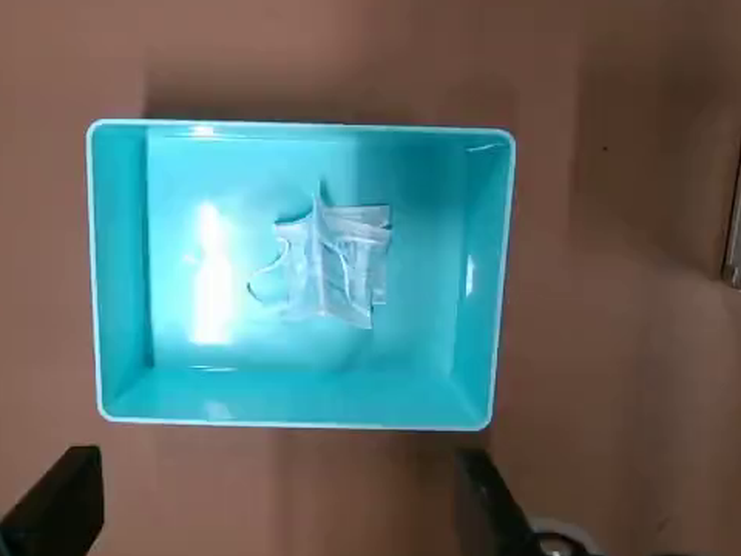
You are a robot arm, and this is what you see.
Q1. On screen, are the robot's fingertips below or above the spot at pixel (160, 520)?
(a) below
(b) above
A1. b

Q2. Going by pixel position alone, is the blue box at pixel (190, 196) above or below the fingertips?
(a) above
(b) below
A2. a

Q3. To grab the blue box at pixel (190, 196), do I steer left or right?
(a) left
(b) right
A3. a

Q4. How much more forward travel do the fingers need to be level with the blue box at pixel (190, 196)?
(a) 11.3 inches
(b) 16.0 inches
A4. b

